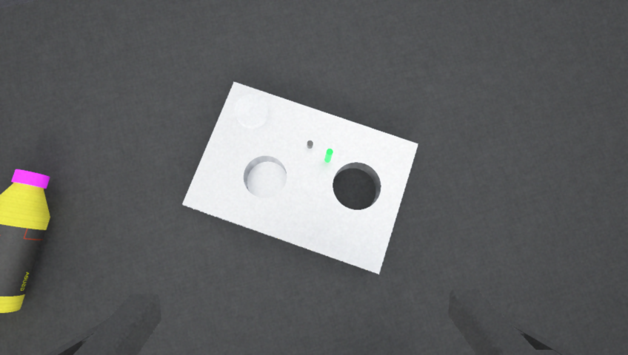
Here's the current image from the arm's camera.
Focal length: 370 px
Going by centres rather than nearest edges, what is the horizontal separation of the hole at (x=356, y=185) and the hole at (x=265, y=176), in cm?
9.8 centimetres
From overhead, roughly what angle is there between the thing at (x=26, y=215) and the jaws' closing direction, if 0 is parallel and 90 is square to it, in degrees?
79°
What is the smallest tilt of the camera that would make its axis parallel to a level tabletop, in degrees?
79°
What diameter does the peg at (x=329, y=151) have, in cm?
0.7 centimetres
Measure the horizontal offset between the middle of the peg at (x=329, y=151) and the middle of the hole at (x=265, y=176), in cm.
6.9 centimetres
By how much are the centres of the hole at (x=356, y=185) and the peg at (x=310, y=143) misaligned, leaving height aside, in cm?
6.7 centimetres
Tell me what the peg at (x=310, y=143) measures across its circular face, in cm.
0.7 centimetres
